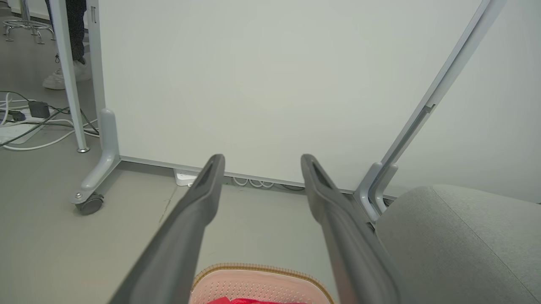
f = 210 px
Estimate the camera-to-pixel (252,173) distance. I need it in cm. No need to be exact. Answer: Approximately 78 cm.
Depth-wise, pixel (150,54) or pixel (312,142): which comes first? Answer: Pixel (150,54).
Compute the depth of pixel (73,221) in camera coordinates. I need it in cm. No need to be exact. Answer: Approximately 54 cm.
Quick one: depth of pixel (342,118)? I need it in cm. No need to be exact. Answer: Approximately 69 cm.
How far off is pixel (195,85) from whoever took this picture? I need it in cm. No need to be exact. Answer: Approximately 59 cm.
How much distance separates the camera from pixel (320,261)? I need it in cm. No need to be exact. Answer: Approximately 64 cm.
